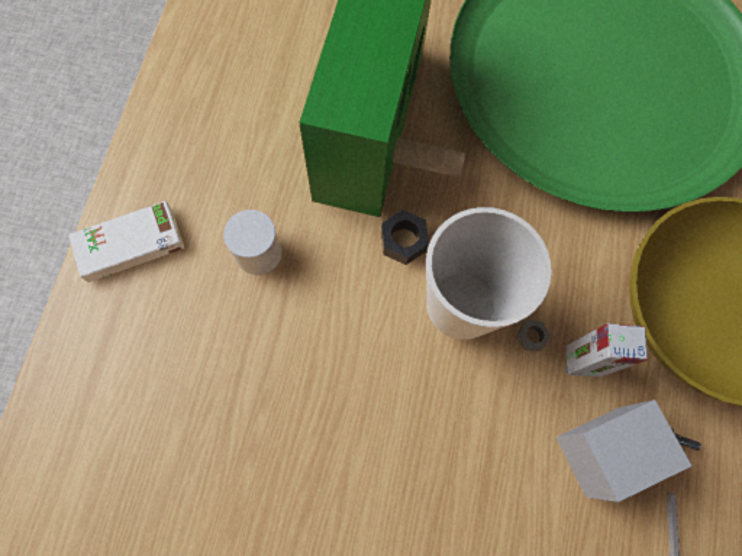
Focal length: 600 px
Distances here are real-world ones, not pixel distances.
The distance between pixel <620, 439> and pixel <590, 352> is 54 millimeters.
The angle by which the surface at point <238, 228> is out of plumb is 90°.
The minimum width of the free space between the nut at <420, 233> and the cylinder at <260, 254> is 74 millimeters.
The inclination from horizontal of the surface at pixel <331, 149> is 90°.
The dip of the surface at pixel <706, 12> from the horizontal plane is 23°.
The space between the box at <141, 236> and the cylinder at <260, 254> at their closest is 37 millimeters.
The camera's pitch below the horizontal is 73°.
